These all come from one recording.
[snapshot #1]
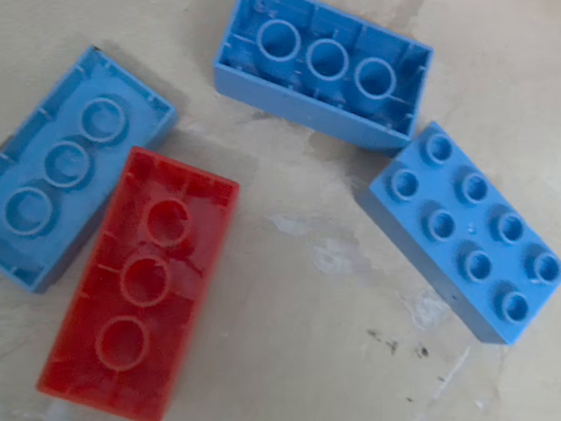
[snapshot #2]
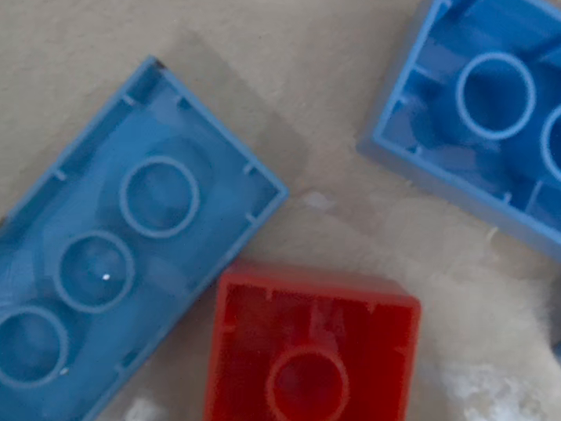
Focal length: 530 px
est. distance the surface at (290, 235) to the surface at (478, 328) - 4.3 centimeters
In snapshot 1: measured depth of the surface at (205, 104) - 18.1 centimeters
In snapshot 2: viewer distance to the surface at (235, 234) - 9.8 centimeters
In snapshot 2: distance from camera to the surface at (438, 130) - 9.4 centimeters
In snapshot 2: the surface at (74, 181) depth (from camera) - 9.8 centimeters
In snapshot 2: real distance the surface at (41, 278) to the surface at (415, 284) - 6.9 centimeters
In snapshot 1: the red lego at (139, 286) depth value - 15.3 centimeters
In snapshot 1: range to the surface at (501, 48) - 19.4 centimeters
